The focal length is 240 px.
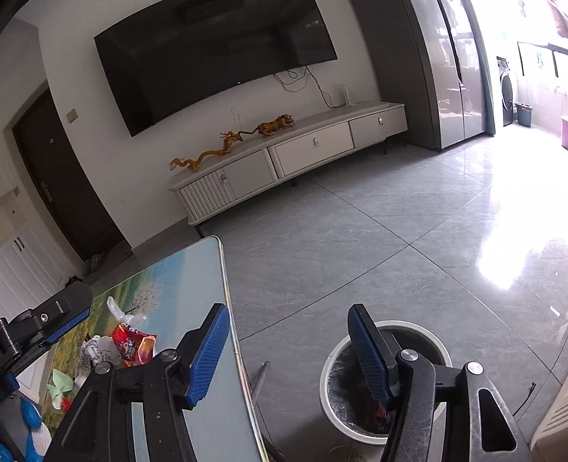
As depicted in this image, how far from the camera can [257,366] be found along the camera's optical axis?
701 millimetres

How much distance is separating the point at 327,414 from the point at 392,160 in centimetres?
172.1

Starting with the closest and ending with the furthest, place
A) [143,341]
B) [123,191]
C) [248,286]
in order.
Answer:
[143,341], [248,286], [123,191]

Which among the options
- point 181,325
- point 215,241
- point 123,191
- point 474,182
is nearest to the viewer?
point 181,325

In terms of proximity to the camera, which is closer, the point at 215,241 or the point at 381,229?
the point at 215,241

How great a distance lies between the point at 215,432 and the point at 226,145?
1.551 m

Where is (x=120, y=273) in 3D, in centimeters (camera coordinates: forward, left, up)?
(159.1, 132.1, -32.1)

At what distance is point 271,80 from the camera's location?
1.481 m

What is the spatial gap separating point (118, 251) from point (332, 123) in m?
2.225

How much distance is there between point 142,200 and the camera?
4.987 ft

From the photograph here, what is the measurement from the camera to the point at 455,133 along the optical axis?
58.16 inches

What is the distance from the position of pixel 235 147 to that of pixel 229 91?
412 mm

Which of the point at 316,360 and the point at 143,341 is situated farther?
the point at 316,360

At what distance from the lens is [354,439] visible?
0.261 m

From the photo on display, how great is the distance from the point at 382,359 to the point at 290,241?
44.47 inches

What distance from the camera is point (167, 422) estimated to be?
0.140 feet

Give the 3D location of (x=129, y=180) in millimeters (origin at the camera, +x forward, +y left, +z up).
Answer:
(1425, 1091, 375)

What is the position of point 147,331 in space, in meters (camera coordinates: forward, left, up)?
(0.338, 0.236, -0.168)

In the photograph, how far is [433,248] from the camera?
33.97 inches

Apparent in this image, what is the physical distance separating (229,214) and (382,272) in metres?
1.149

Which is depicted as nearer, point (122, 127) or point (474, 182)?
point (474, 182)

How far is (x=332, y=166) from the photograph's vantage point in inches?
70.71

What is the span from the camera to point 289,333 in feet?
2.553
